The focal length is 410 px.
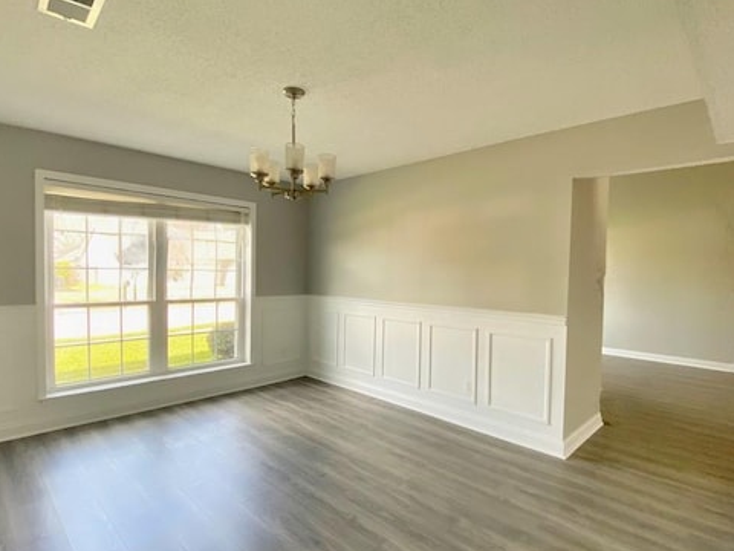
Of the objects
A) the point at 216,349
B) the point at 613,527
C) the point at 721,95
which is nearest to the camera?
the point at 721,95

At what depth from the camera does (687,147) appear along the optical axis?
8.47ft

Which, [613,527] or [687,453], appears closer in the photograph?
[613,527]

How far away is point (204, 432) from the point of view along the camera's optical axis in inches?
141

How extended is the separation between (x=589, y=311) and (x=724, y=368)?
161 inches

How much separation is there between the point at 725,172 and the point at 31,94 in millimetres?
7869

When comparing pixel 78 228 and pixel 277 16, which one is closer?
pixel 277 16

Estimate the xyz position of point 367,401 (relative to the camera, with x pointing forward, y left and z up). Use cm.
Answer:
(440, -2, -136)

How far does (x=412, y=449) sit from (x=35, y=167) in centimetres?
384

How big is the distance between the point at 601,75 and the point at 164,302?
423cm

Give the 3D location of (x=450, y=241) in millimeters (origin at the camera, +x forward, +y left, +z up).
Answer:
(3906, -802, 320)

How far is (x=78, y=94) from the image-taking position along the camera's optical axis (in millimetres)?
2774

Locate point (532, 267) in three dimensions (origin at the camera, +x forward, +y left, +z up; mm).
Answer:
(3315, -1360, 64)

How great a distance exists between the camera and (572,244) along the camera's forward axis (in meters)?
3.12

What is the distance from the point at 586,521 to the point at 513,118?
263cm

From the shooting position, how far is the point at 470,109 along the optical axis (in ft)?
9.24

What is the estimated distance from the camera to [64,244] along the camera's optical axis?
3836 millimetres

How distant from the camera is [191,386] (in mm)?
4472

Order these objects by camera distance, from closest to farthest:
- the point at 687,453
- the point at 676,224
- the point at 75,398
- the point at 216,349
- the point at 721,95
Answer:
the point at 721,95
the point at 687,453
the point at 75,398
the point at 216,349
the point at 676,224

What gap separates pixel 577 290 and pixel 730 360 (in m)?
4.41

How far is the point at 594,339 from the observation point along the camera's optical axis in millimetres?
3513

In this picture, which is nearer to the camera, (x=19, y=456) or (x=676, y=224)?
(x=19, y=456)

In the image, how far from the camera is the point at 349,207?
16.2 ft
